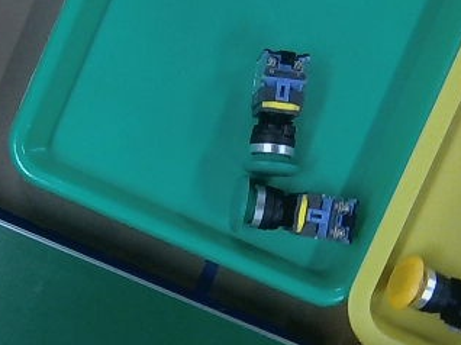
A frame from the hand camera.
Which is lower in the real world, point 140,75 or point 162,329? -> Point 140,75
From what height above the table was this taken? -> ~0.47 m
